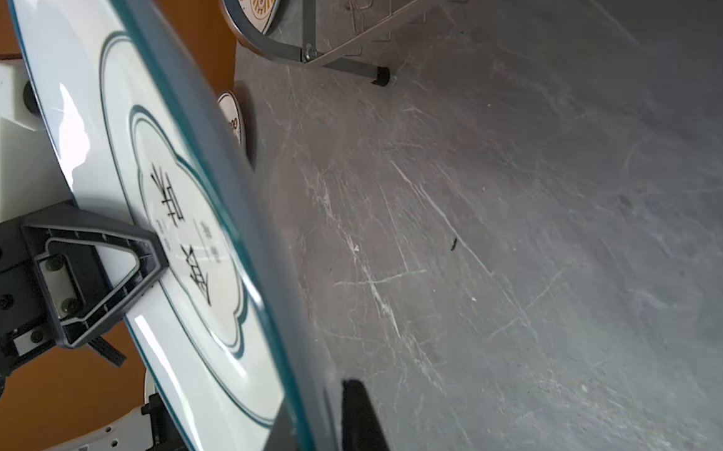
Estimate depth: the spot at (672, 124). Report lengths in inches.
8.0 in
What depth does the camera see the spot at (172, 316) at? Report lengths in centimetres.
19.0 cm
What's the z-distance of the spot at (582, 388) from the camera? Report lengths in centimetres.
24.9 cm
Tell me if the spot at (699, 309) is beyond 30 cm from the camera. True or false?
false
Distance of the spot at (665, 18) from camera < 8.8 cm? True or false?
false
